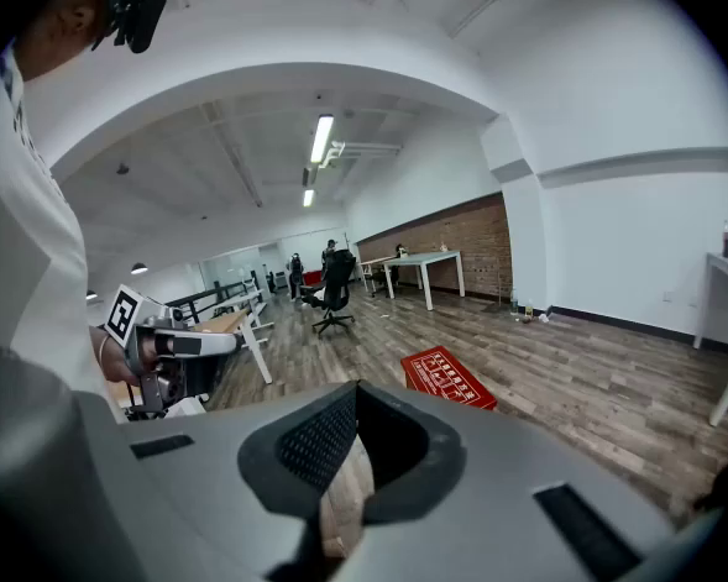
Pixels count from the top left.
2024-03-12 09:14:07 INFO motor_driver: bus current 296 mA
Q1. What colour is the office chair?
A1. The office chair is black.

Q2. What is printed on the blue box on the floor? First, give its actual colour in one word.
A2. Red

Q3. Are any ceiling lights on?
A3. Yes, there are lit lights on the ceiling.

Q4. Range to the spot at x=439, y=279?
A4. In this image, the depth of the spot at x=439, y=279 is roughly 3.18 meters.

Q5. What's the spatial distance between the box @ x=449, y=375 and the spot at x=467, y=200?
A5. The actual distance between the box @ x=449, y=375 and the spot at x=467, y=200 is close to 2.41 meters.

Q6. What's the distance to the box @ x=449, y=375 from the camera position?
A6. The camera sees the box @ x=449, y=375 at a depth of 0.57 meters.

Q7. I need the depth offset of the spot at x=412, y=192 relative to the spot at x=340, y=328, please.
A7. Compared with the spot at x=340, y=328, the spot at x=412, y=192 is farther from the lens by 0.42 meters.

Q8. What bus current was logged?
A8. 296 mA

